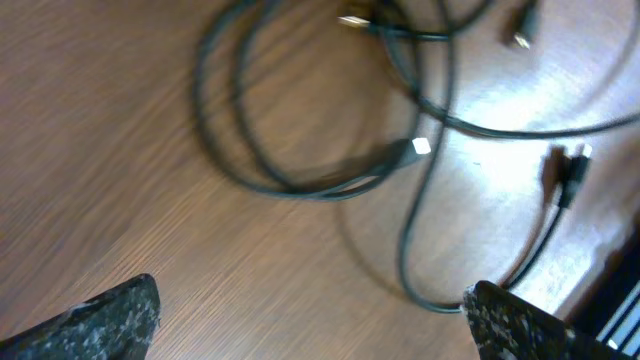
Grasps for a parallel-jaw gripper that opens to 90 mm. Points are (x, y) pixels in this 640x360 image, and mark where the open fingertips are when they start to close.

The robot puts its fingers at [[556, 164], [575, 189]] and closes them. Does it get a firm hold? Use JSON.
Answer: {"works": true}

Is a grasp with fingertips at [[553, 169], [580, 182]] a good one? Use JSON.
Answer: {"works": true}

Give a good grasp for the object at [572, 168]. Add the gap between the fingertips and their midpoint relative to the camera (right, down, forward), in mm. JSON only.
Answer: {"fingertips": [[543, 196], [593, 161]], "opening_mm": 59, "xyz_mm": [204, -2, 264]}

